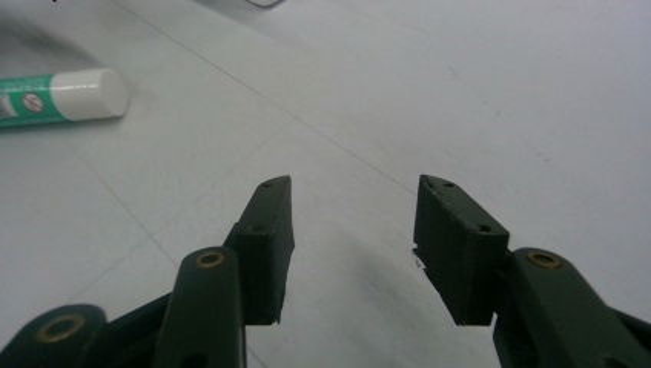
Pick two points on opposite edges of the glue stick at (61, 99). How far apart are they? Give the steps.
Actual size ≈ 2.3 cm
Edges: (59, 74), (64, 120)
Size in pixels = √((64 − 59)² + (120 − 74)²) = 46 px
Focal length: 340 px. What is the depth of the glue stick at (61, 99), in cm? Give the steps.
Distance from the camera = focal length × actual size / size in pixels = 340 × 2.3 / 46 = 17.0 cm
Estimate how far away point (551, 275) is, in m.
0.06
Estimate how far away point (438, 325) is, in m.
0.12
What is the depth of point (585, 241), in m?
0.14
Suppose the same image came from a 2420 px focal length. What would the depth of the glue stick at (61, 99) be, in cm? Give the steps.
Distance from the camera = focal length × actual size / size in pixels = 2420 × 2.3 / 46 = 121.0 cm
